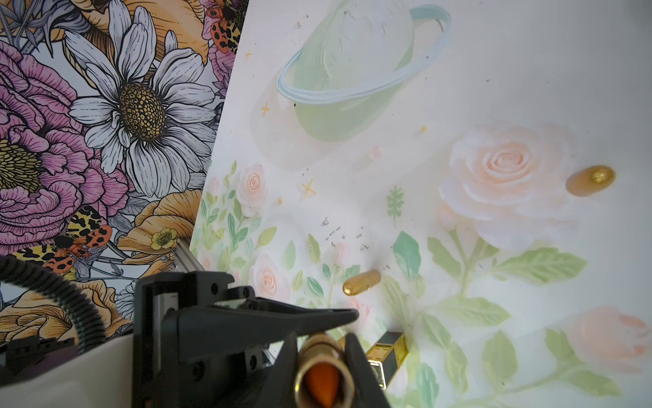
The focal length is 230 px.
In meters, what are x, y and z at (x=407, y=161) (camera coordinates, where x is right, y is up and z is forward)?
(0.106, 0.058, 0.277)

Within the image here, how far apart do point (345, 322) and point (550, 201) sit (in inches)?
8.59

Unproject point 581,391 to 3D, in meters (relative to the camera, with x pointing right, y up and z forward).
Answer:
(0.215, -0.136, 0.187)

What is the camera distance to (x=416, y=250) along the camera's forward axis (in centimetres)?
26.6

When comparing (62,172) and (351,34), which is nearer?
(351,34)

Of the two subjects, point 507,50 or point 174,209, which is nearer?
point 507,50

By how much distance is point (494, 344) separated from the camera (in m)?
0.220

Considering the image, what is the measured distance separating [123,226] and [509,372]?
2.304 ft

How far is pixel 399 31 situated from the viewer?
0.947ft

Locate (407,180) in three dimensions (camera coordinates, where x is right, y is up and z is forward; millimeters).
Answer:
(106, 37, 276)

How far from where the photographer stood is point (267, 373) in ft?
0.451

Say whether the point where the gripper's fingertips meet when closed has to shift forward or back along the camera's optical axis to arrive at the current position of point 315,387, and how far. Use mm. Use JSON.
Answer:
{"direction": "back", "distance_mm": 20}

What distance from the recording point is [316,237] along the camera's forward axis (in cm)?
35.2

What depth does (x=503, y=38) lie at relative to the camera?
226mm

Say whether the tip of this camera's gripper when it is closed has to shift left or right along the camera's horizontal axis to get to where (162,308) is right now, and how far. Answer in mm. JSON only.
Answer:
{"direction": "left", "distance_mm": 79}

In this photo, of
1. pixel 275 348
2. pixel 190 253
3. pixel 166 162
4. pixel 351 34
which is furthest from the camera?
pixel 190 253

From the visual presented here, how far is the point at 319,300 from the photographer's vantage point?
344mm

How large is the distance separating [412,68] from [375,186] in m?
0.140

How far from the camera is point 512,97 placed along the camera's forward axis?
22.0 cm

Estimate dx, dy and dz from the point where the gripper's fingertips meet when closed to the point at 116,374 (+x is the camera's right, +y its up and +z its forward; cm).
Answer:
(-8.3, -1.0, -0.3)

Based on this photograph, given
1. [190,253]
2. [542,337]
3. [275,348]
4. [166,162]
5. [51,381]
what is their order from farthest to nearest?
1. [190,253]
2. [166,162]
3. [275,348]
4. [542,337]
5. [51,381]

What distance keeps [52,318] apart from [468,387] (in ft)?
2.500

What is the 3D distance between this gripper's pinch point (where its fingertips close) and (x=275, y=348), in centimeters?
35.1

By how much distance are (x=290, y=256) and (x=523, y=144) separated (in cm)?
32.1

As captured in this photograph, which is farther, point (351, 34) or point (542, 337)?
point (351, 34)

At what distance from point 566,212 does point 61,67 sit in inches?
27.35

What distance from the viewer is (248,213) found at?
45.3 centimetres
